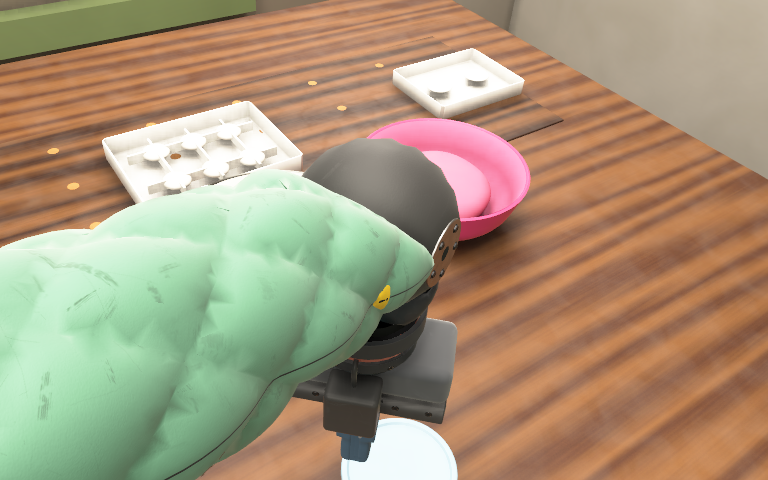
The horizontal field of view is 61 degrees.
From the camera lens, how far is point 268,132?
3.423 feet

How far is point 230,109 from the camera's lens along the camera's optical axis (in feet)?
3.469

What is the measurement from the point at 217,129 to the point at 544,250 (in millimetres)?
529

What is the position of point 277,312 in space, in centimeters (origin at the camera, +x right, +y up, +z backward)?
(-3.2, -2.2, -19.4)

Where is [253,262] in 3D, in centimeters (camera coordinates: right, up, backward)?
(-4.0, -0.7, -19.8)

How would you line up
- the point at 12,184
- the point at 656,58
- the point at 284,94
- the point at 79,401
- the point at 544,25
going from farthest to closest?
the point at 544,25, the point at 656,58, the point at 284,94, the point at 12,184, the point at 79,401

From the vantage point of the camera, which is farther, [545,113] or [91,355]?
[545,113]

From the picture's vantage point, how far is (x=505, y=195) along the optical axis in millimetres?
931

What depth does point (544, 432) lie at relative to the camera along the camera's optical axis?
0.684 meters

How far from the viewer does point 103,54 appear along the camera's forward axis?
1.222m

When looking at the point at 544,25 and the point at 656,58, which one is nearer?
the point at 656,58

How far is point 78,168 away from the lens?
0.954m

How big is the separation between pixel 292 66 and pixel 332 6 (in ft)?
0.993

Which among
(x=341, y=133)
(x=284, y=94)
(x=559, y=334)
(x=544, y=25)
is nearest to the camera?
(x=559, y=334)

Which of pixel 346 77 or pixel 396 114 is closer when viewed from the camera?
pixel 396 114

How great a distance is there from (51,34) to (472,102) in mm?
1289

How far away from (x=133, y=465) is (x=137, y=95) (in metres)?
1.081

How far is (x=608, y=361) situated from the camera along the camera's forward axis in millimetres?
761

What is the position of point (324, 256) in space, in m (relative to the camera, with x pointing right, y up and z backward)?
(-0.021, -0.006, -0.229)

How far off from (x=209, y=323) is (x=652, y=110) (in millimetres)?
2358

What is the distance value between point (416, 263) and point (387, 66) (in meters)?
1.040

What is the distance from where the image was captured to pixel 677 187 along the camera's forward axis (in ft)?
3.401

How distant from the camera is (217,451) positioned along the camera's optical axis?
17.6 cm
